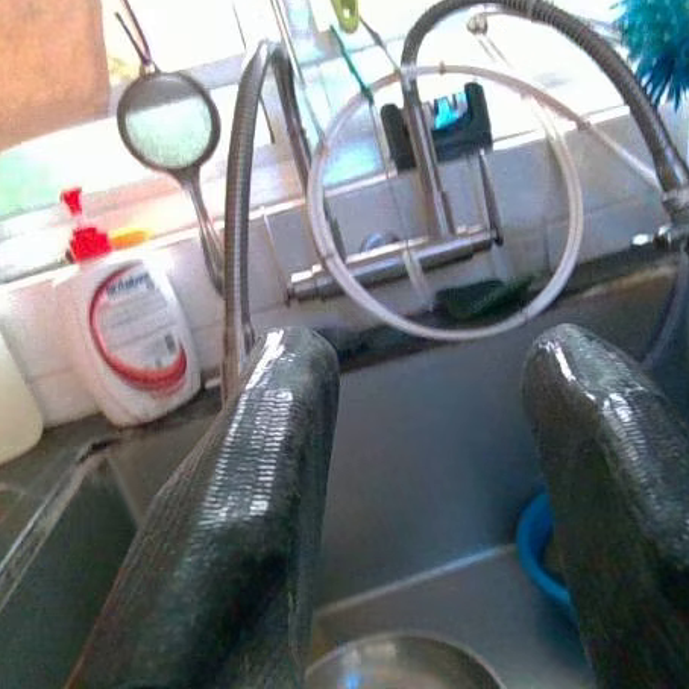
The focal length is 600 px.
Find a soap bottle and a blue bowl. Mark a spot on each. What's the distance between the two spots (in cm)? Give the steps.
Soap bottle: at (128, 333), depth ~ 46.8 cm
Blue bowl: at (534, 528), depth ~ 51.0 cm
Offset across the image ~ 36.8 cm
Depth offset = 51.0 - 46.8 = 4.2 cm
Distance = sqrt(offset across the image**2 + depth offset**2) = sqrt(36.8**2 + 4.2**2) = 37.0 cm
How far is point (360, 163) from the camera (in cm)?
52.6
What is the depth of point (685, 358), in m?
0.531
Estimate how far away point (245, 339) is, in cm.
33.3
